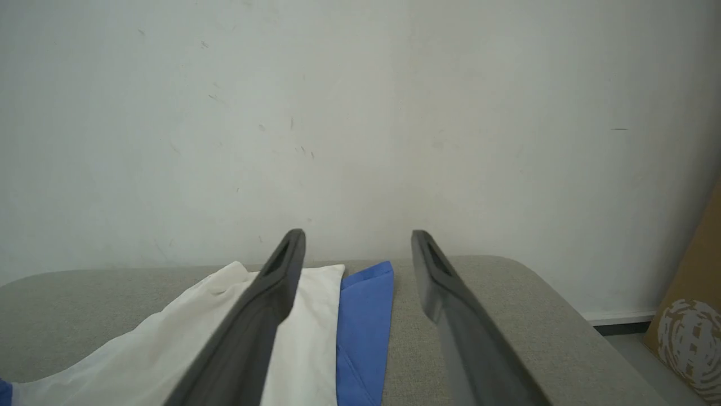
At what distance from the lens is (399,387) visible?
28.2 cm

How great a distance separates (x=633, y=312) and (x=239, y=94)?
113.1 cm

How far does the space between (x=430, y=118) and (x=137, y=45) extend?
566 millimetres

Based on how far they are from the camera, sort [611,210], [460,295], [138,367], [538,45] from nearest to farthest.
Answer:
[460,295], [138,367], [538,45], [611,210]

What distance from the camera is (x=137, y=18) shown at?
478mm

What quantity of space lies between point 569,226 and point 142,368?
80.8cm

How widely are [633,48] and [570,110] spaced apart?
0.500 feet

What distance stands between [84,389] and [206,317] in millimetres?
136

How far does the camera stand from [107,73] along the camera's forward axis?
0.512m

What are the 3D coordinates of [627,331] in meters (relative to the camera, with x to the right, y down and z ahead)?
(0.754, 0.364, 0.740)

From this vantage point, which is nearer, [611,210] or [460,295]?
[460,295]

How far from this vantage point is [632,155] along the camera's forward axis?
56.8 cm

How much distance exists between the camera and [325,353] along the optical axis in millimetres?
312

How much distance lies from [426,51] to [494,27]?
0.125 m

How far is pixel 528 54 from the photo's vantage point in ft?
1.639

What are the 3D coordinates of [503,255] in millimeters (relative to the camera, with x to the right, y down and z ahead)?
(344, 127, 656)

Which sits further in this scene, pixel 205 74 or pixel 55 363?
pixel 205 74

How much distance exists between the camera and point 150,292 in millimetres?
453

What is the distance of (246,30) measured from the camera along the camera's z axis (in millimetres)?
487

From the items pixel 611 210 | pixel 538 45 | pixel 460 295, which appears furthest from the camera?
pixel 611 210

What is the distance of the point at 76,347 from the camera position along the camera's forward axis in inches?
13.17

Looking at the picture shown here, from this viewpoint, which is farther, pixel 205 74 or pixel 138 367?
pixel 205 74

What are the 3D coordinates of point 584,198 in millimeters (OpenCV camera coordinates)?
(504, -7, 605)
